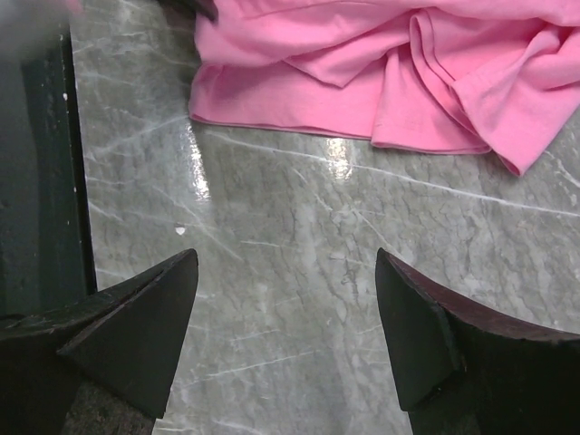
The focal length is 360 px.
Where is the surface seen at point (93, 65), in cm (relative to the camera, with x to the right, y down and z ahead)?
(-17.1, -12.6, 29.7)

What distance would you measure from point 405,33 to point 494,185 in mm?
137

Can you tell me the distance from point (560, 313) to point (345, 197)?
0.190m

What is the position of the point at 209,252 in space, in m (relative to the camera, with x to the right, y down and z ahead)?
(-0.069, 0.029, 0.283)

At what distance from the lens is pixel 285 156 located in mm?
288

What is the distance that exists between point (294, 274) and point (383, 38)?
0.630 ft

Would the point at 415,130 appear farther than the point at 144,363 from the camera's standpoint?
Yes

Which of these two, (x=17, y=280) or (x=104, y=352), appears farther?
(x=17, y=280)

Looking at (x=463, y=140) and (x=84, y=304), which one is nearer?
(x=84, y=304)

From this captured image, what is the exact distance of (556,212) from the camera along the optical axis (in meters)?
0.281

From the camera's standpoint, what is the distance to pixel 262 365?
275 mm

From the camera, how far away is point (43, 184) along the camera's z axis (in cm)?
28.8

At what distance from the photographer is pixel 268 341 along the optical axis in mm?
276

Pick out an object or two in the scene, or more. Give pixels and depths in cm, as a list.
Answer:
- pink t-shirt (381, 73): 28.8 cm

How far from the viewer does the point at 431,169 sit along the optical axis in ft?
0.935

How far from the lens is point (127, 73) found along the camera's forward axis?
29.6cm

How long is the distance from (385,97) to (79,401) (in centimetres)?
27.0

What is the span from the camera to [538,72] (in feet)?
0.879
